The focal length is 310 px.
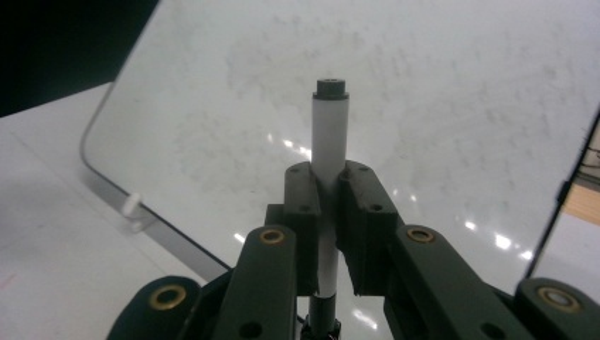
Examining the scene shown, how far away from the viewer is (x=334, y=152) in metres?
0.091

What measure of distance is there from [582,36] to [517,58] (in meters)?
0.035

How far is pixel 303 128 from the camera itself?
238 mm

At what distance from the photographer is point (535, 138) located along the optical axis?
0.182 m

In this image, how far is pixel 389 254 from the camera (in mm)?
74

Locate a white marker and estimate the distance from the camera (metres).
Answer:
(330, 142), 0.090 metres

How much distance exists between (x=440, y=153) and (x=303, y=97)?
0.110 m

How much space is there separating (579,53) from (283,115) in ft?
0.636

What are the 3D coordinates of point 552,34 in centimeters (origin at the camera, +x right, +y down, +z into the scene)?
(15.9, -8.5, 19.2)

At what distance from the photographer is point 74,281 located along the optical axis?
0.821 ft

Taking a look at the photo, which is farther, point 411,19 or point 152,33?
point 152,33

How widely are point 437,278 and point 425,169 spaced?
15.4 cm

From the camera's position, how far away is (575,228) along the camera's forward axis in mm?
310

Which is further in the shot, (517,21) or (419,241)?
(517,21)

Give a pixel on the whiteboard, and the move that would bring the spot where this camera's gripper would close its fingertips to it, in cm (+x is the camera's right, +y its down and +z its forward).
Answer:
(437,106), offset (8.4, -4.9, 9.4)

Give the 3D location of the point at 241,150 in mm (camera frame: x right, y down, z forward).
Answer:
(-48, -15, 253)

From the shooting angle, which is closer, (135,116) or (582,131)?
(582,131)

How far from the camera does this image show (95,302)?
0.780 feet

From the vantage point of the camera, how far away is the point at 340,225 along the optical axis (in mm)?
93
